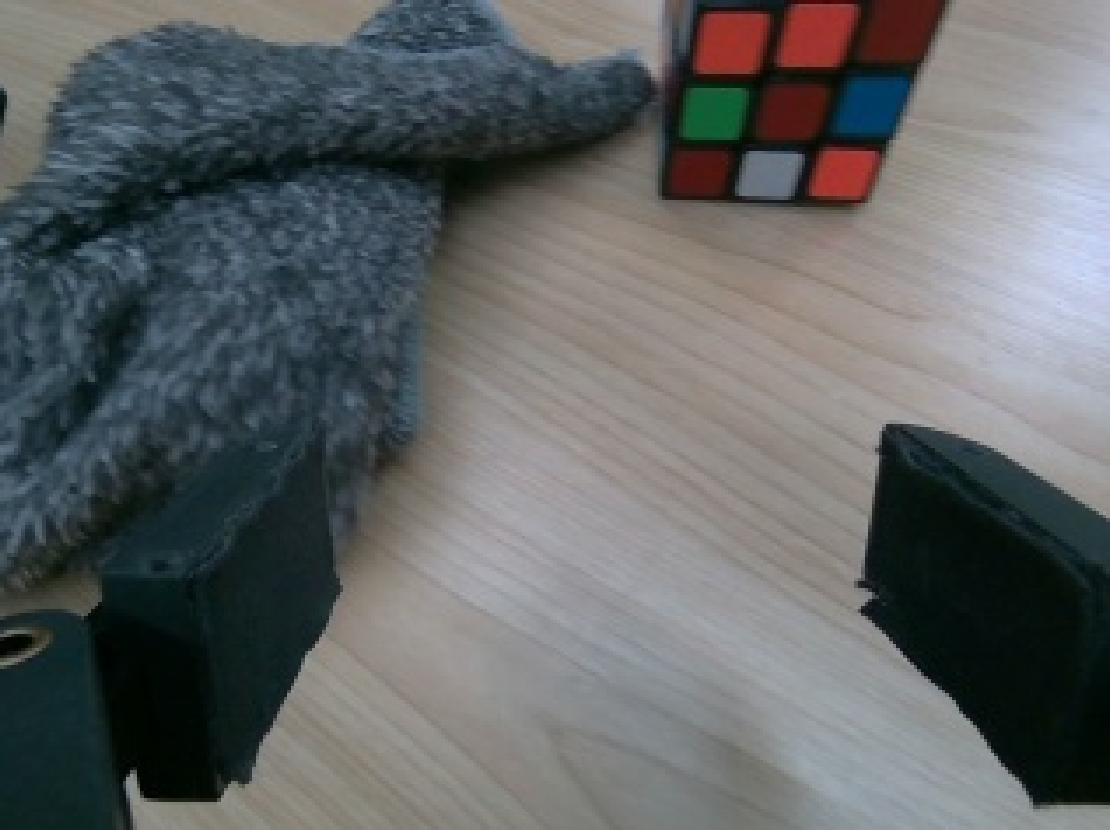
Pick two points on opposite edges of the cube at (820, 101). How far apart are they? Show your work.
True size ≈ 5.7 cm
Edges: (667, 101), (908, 101)
Apparent size = 908 - 667 = 241 px
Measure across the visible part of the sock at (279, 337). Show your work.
True size ≈ 8.6 cm
Edges: (39, 168), (411, 430)
Apparent size = √((411 - 39)² + (430 - 168)²) = 455 px
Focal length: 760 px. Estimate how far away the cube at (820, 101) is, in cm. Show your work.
Distance from the camera = focal length · true size / apparent size = 760 · 5.7 / 241 = 18.0 cm
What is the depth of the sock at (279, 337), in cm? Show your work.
Distance from the camera = focal length · true size / apparent size = 760 · 8.6 / 455 = 14.4 cm
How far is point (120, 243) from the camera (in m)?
0.14
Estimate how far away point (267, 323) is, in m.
0.14
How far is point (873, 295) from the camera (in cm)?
18.8
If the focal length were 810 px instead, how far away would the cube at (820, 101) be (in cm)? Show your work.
Distance from the camera = focal length · true size / apparent size = 810 · 5.7 / 241 = 19.2 cm
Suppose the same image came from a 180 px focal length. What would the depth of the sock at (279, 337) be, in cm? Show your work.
Distance from the camera = focal length · true size / apparent size = 180 · 8.6 / 455 = 3.4 cm
